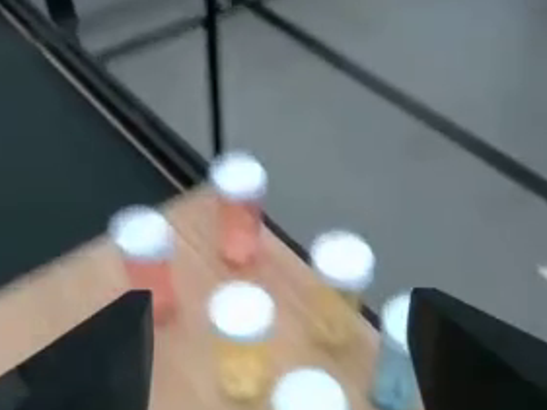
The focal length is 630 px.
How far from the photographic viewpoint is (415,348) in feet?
0.344

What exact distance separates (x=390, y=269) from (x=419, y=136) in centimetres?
50.3

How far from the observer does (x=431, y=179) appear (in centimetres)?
172.1

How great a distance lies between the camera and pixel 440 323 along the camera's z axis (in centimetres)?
9.5

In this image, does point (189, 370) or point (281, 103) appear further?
point (281, 103)

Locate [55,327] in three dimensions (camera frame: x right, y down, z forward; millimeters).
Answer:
(-114, 64, 318)

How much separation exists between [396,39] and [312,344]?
2040 millimetres

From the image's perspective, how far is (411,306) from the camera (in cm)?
10.8

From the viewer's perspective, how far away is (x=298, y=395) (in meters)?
0.232

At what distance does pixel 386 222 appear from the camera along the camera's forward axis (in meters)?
1.608

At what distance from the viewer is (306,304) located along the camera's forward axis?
0.334m

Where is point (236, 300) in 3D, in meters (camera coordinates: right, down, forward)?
(-0.016, 0.040, 0.261)

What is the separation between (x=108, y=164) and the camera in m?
0.473

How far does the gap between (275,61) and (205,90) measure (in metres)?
0.275

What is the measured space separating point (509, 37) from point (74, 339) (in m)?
2.395

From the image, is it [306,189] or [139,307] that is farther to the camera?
[306,189]

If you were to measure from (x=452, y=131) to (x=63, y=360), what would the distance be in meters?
1.883

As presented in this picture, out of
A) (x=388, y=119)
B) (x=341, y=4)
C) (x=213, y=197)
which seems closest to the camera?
(x=213, y=197)

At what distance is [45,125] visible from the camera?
1.652 ft

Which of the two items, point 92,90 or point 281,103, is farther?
point 281,103

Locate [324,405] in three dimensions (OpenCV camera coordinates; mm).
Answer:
(18, 73, 230)

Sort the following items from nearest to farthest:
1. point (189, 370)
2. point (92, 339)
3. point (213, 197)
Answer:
point (92, 339)
point (189, 370)
point (213, 197)

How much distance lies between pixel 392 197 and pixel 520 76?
74.6cm
